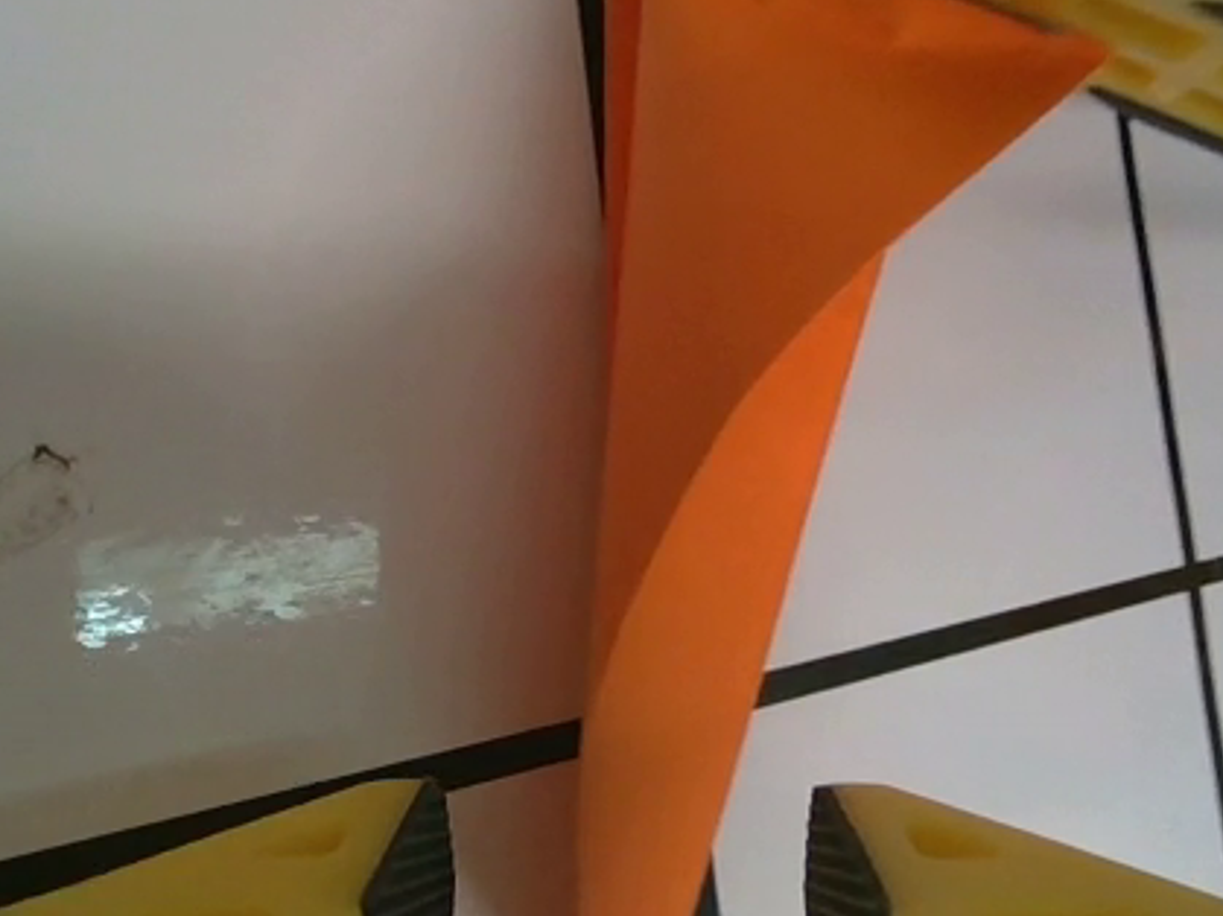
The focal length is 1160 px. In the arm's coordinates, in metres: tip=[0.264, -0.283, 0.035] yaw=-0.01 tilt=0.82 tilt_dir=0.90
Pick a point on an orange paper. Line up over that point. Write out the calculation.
Orange paper: pixel (804, 94)
Where the gripper would land: (483, 791)
Error right in the picture ≈ 0.015 m
Error up in the picture ≈ 0.066 m
Picture right, in the arm's axes = (cos(yaw), sin(yaw)) = (cos(-0.01), sin(-0.01)) = (1.000, -0.010)
Picture up, in the arm's axes = (-sin(yaw), cos(yaw)) = (0.010, 1.000)
Move = error right × picture right + error up × picture up = 0.015 × (1.000, -0.010) + 0.066 × (0.010, 1.000) = (0.016, 0.066) m
Goal = tip + move = (0.264, -0.283) + (0.016, 0.066) = (0.280, -0.217) m
Distance to move = √(0.016² + 0.066²) = 0.068 m
Lined up already (within 0.02 m)? 0.068 ≥ 0.02, so no
